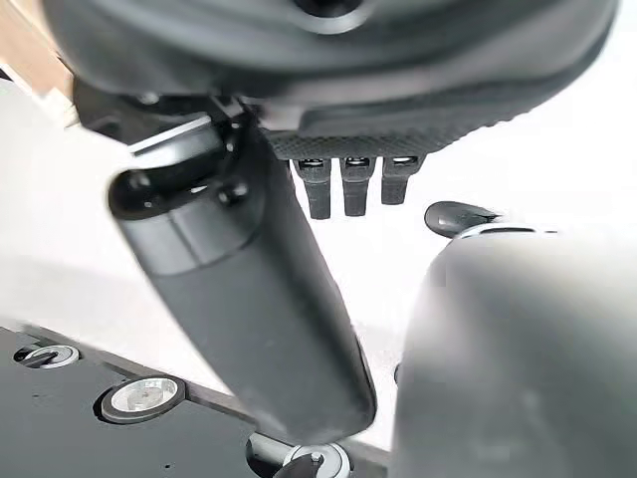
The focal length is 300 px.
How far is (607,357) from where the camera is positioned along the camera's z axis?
2.80 inches

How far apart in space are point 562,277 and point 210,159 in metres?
0.11

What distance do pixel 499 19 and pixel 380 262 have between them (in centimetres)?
60.0

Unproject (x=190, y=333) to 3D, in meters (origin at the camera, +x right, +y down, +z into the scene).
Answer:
(-0.031, 0.020, 0.073)

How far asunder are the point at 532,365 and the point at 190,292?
0.279ft

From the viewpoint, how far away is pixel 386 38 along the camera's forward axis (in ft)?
0.15

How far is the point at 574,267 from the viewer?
103 millimetres

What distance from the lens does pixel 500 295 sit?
99mm

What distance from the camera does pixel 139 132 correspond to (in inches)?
2.36

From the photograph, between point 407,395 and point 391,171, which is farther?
point 391,171

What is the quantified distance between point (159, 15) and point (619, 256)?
5.98 inches

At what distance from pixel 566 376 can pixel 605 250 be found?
7.2cm

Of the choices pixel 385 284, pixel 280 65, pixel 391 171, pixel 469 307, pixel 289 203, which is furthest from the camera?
pixel 385 284

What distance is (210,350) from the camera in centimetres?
7.6

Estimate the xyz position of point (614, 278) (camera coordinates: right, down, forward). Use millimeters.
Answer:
(95, 9, 95)

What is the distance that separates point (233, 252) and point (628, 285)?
118 millimetres

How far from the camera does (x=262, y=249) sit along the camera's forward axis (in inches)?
2.56

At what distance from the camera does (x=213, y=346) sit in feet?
0.25

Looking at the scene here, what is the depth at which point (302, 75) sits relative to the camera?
0.162 ft

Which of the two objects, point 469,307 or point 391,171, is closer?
point 469,307

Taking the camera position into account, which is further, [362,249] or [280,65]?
[362,249]

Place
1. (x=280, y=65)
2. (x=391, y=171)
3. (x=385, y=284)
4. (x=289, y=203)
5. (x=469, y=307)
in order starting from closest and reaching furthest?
(x=280, y=65)
(x=289, y=203)
(x=469, y=307)
(x=391, y=171)
(x=385, y=284)

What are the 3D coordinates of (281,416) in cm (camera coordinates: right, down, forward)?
(-1.2, 5.3, 9.5)
